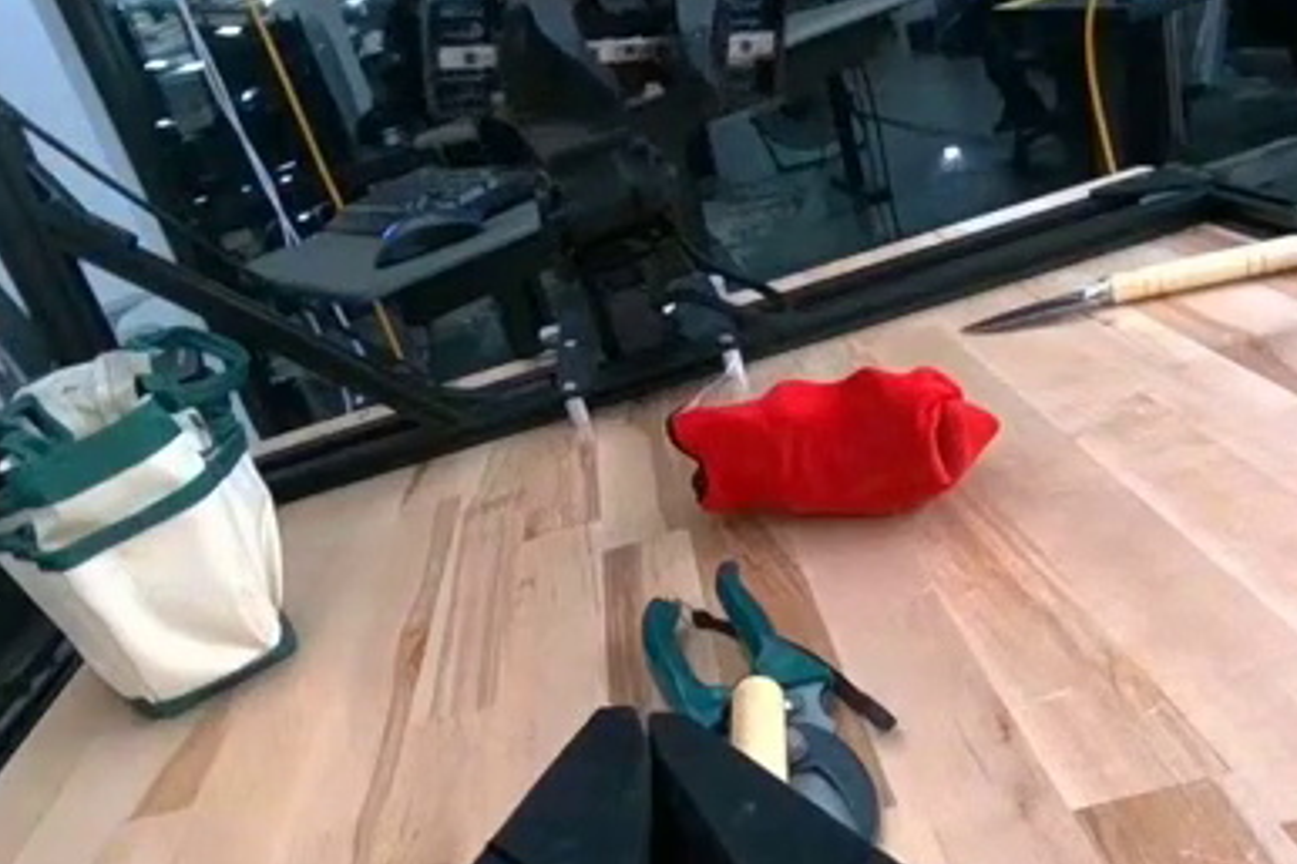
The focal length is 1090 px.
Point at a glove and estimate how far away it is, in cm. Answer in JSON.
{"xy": [858, 445], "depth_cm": 46.9}
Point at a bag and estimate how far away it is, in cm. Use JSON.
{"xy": [126, 526], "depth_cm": 48.3}
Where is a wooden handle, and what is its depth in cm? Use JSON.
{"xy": [1268, 257], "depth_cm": 57.5}
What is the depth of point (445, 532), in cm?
63.4
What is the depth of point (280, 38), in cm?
329.3
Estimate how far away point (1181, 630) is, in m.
0.356
